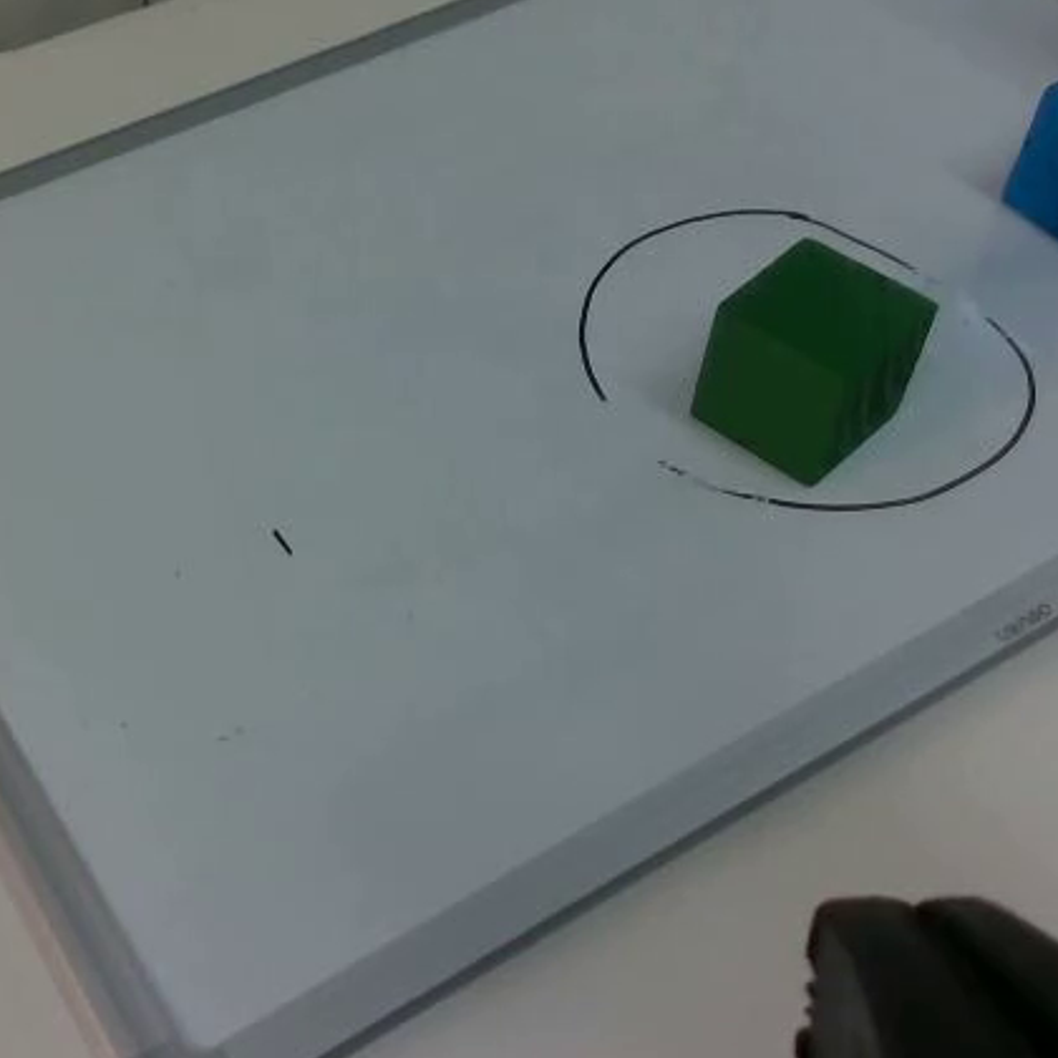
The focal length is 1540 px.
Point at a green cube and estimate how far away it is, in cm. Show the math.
Position in the image: (809, 358)
Endpoints: (755, 456), (859, 263)
Apparent size = sqrt((859 - 755)^2 + (456 - 263)^2) = 219 px
Real size ≈ 6.9 cm
Depth = focal length * real size / apparent size = 1540 * 6.9 / 219 = 48.5 cm
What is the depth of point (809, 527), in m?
0.500
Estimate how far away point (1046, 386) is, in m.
0.537
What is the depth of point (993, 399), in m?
0.533
